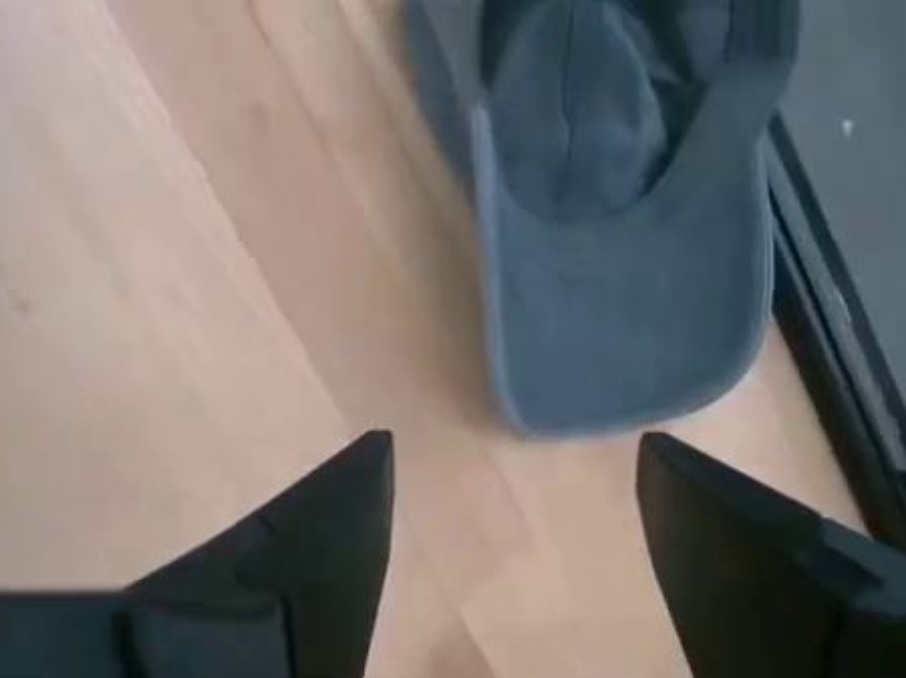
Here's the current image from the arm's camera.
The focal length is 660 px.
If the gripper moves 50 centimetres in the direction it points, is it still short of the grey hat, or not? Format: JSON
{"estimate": false}

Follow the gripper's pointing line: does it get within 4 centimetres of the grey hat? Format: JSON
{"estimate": false}

